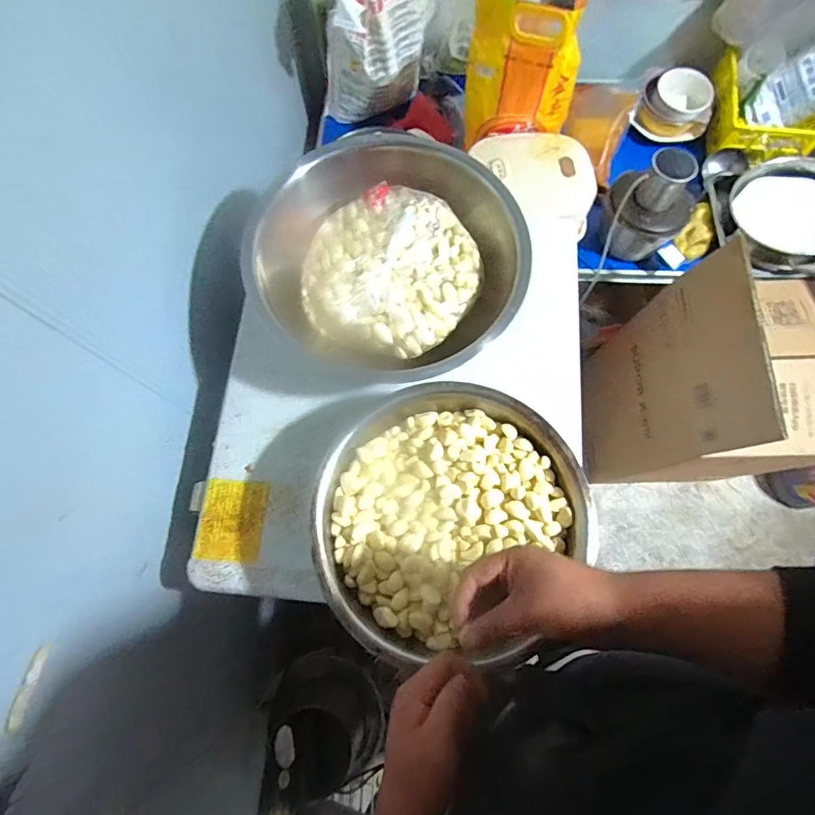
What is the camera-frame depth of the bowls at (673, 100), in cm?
116.7
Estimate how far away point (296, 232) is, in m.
0.63
